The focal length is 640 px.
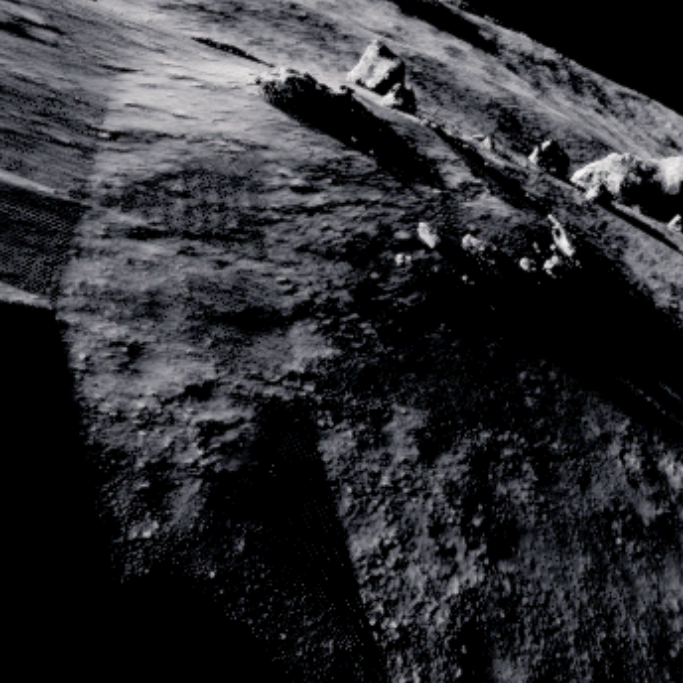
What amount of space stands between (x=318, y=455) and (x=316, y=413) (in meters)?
1.01

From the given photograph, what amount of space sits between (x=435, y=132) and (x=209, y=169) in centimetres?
1711

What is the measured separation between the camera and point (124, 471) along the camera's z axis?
23.9 ft

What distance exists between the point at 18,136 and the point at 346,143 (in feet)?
36.1

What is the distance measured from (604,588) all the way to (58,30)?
20.4 meters

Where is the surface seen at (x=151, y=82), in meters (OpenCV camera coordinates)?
(-5.57, -7.76, 18.81)

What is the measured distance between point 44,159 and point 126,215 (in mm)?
1920

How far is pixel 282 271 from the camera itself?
14149mm

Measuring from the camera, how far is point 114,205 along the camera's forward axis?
1287 centimetres

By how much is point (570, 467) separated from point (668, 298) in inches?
734

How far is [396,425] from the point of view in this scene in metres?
11.6

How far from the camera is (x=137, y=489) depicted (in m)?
7.18

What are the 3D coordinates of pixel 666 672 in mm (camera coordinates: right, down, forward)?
(4898, 4879, 9758)

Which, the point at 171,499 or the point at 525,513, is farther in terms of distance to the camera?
the point at 525,513

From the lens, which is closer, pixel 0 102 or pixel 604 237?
pixel 0 102

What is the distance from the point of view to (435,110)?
6893cm

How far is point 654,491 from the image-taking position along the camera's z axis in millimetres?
14320

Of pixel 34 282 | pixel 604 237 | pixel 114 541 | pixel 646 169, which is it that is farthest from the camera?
pixel 646 169

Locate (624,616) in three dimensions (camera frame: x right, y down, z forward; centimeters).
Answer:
(454, 430, 1032)

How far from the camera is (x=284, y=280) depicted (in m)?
13.8

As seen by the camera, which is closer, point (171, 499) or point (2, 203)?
point (171, 499)

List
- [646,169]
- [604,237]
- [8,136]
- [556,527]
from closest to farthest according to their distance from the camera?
[556,527]
[8,136]
[604,237]
[646,169]

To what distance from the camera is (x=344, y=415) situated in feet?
36.3
